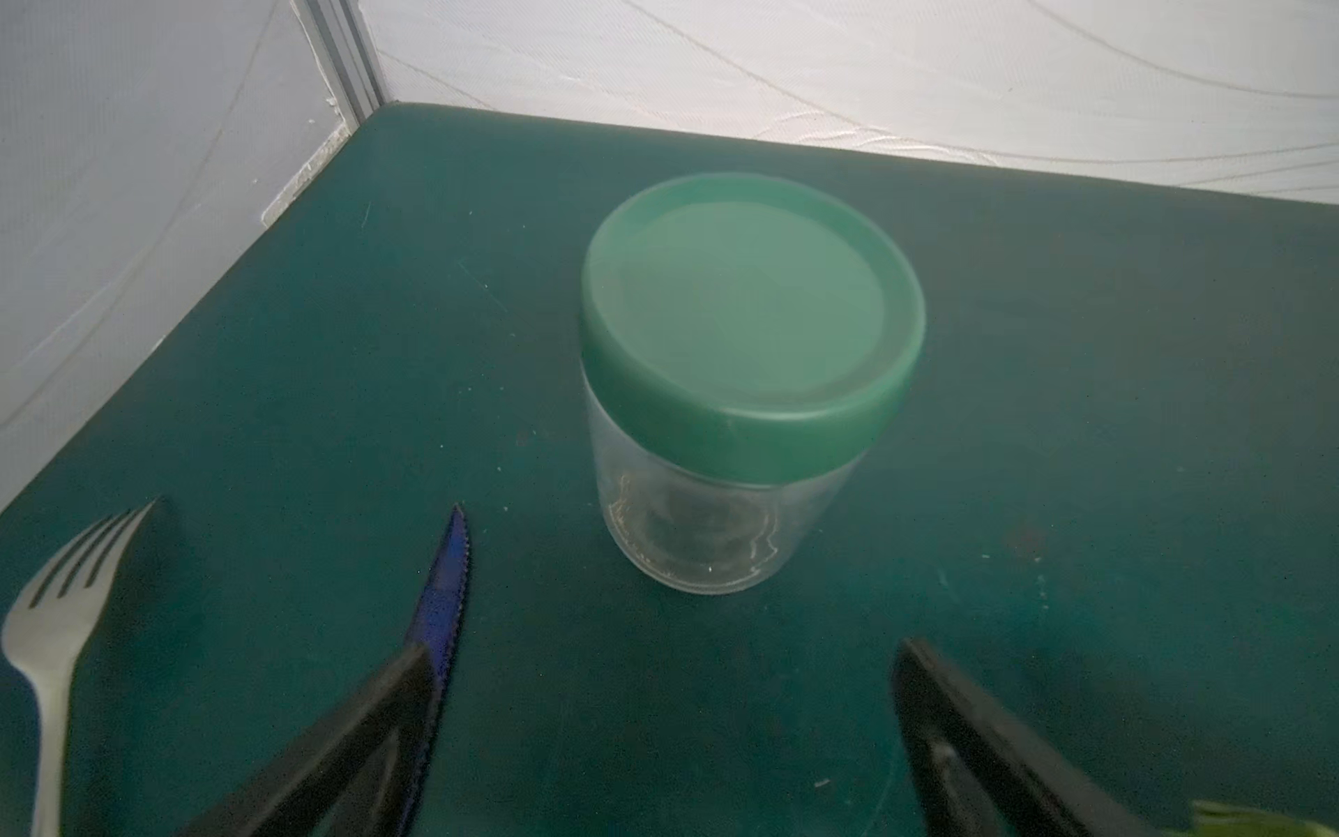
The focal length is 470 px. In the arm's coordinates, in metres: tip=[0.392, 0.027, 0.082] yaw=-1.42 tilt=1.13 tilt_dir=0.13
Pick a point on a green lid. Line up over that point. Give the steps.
Green lid: at (755, 303)
Where the gripper would land: (656, 719)
Gap right in the picture ~ 0.015 m
Gap up in the picture ~ 0.048 m
Picture right, in the arm's axes = (cos(yaw), sin(yaw)) = (cos(-1.42), sin(-1.42)) = (0.150, -0.989)
Picture up, in the arm's axes = (-sin(yaw), cos(yaw)) = (0.989, 0.150)
Move = gap right * picture right + gap up * picture up = 0.015 * (0.150, -0.989) + 0.048 * (0.989, 0.150) = (0.050, -0.008) m
New position = tip + move = (0.392, 0.027) + (0.050, -0.008) = (0.442, 0.019) m
Length of the move = sqrt(0.050**2 + (-0.008)**2) = 0.051 m
Lined up already (within 0.02 m)? 0.051 >= 0.02, so no
